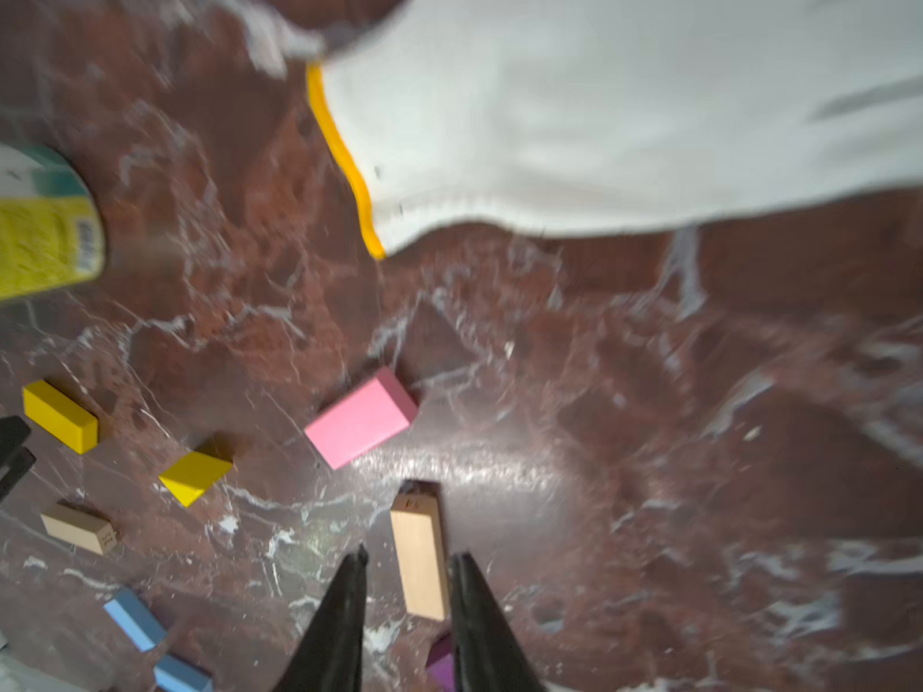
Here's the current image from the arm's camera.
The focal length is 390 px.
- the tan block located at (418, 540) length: 7.8 cm.
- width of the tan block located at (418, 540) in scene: 2.8 cm.
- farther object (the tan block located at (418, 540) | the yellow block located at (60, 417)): The yellow block.
